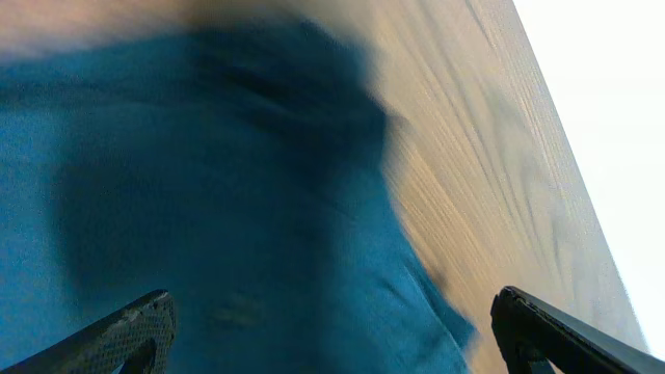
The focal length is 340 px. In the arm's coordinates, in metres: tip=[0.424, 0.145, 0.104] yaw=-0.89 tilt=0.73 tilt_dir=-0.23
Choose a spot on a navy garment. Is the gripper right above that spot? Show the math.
Navy garment: pixel (192, 183)
Going straight down, the gripper lands at: (214, 240)
Offset right in the image ≈ -0.011 m
Offset up in the image ≈ 0.032 m
Image right, in the arm's axes = (cos(yaw), sin(yaw)) = (cos(-0.89), sin(-0.89)) = (0.629, -0.777)
Image up, in the arm's axes = (-sin(yaw), cos(yaw)) = (0.777, 0.629)
Move = offset right × image right + offset up × image up = -0.011 × (0.629, -0.777) + 0.032 × (0.777, 0.629) = (0.018, 0.029) m
Target = tip + move = (0.424, 0.145) + (0.018, 0.029) = (0.442, 0.174) m
Distance to move = √(0.018² + 0.029²) = 0.034 m
Lined up (within 0.02 m)? 0.034 ≥ 0.02, so no
